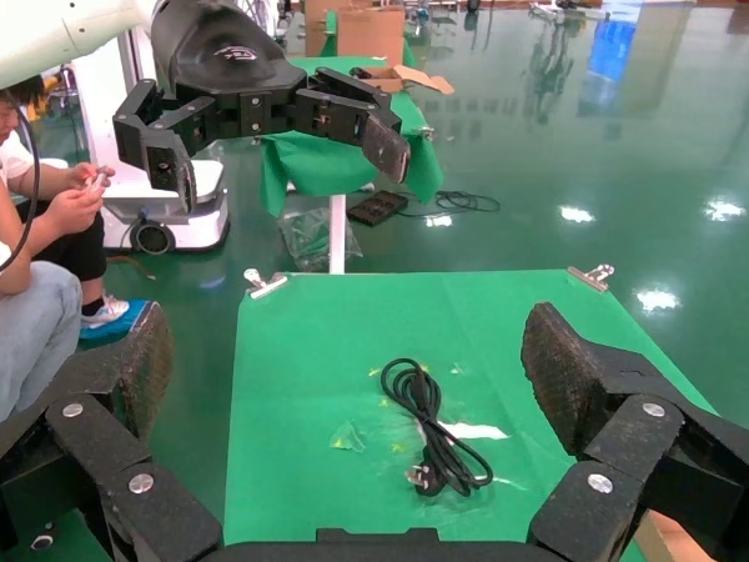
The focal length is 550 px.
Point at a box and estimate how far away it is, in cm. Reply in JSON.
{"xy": [370, 26], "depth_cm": 353.2}
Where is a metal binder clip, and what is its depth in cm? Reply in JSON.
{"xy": [594, 277], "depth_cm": 92.3}
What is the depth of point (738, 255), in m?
2.394
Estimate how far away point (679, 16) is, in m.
6.420
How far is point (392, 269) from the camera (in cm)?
240.9
